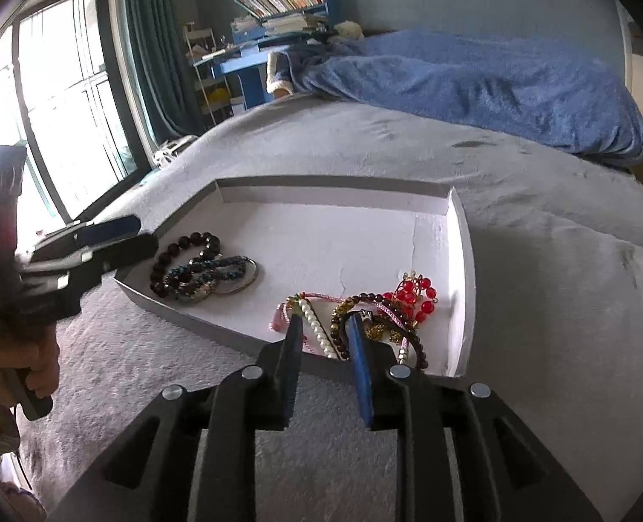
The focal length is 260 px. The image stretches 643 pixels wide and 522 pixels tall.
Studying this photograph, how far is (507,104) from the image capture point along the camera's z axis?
20.16 inches

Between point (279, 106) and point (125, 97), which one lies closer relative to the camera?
point (279, 106)

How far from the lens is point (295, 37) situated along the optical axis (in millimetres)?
926

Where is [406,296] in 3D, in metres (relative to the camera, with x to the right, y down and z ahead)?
(0.056, 0.023, 0.165)

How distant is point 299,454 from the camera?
0.381ft

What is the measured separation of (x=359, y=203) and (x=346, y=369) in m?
0.189

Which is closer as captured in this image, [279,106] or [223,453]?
[223,453]

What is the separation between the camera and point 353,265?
0.216 metres

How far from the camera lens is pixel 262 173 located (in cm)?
39.6

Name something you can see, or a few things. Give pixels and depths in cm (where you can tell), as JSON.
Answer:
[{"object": "pearl strand", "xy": [316, 328]}, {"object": "shallow white tray", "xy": [327, 193], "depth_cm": 27.9}, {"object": "black bead bracelet", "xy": [186, 245]}, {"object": "metal ring", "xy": [255, 273]}]

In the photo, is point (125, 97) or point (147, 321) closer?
point (147, 321)

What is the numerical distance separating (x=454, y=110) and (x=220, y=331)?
81.9cm

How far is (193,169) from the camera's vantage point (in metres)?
0.457

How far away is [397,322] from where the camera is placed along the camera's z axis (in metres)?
0.160

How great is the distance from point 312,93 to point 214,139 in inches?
17.94

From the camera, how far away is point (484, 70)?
0.546m

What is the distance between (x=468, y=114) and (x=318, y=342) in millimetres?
786

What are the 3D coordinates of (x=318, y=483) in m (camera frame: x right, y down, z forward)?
(-0.002, 0.118, 0.102)
